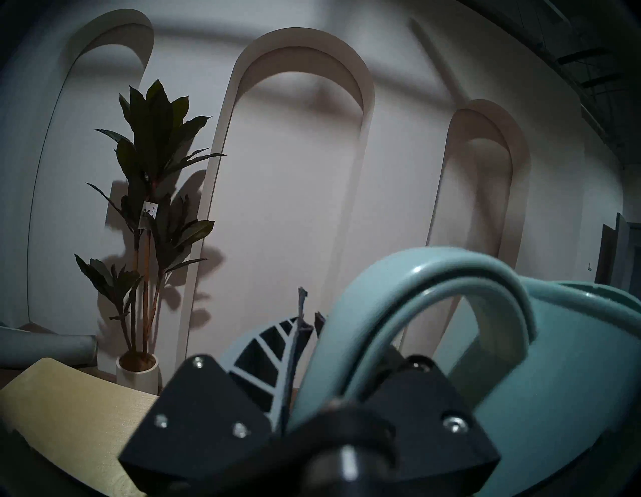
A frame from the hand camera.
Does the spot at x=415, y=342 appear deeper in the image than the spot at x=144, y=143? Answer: Yes
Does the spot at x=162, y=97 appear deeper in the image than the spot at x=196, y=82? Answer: No
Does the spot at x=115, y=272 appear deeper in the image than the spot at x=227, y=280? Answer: No
